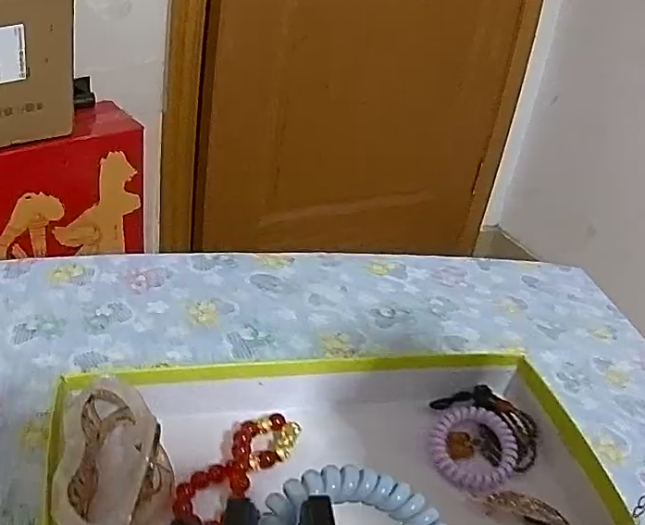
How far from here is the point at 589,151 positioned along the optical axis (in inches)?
52.20

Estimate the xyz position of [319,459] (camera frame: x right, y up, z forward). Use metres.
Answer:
(-0.001, -0.103, 0.285)

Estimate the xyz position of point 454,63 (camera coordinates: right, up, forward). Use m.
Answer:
(0.302, 0.459, 1.220)

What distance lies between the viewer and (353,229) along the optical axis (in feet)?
4.308

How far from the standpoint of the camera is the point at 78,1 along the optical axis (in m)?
0.764

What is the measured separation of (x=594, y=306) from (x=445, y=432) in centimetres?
27.1

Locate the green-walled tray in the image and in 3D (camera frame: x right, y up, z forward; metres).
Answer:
(573,441), at (0.147, -0.097, 0.295)

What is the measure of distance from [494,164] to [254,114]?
0.747 metres

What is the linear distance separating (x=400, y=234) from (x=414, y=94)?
14.63 inches

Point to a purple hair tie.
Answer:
[472,448]

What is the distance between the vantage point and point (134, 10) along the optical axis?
2.698 feet

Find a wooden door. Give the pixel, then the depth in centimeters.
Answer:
(356, 6), 100.5 centimeters

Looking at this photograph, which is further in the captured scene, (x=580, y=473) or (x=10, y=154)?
(x=10, y=154)

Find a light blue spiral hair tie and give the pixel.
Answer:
(400, 509)

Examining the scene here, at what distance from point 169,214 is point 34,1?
1.686ft

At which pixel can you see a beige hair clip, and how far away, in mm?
(107,462), 224 mm

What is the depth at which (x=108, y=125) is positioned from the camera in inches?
30.37

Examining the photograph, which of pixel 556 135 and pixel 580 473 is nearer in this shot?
pixel 580 473

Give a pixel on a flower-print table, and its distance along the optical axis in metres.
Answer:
(192, 311), 0.381 metres

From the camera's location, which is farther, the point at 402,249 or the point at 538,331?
the point at 402,249

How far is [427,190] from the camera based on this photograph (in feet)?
4.567

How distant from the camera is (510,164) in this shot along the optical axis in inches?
60.16

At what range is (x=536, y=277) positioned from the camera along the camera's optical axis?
0.516 metres
